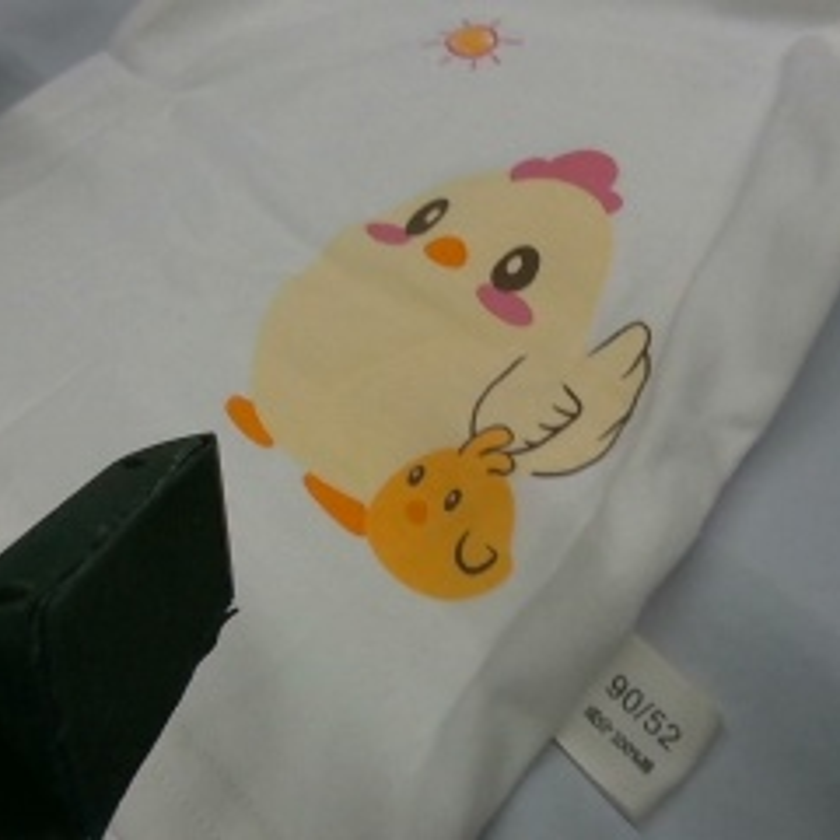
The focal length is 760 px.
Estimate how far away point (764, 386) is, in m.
0.139
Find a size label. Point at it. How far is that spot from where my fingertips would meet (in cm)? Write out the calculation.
Where the fingertips would meet: pixel (545, 463), depth ≈ 11.2 cm
Size label: pixel (638, 719), depth ≈ 11.8 cm
Forward = object depth − fingertip depth = 11.8 − 11.2 = 0.6 cm
Right of the fingertips ≈ 1.5 cm
Down from the fingertips ≈ 4.0 cm
Straight-line distance = √(forward² + right² + down²) = √(0.6² + 1.5² + 4.0²) = 4.3 cm
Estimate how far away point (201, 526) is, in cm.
8.5
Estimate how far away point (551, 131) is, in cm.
20.0
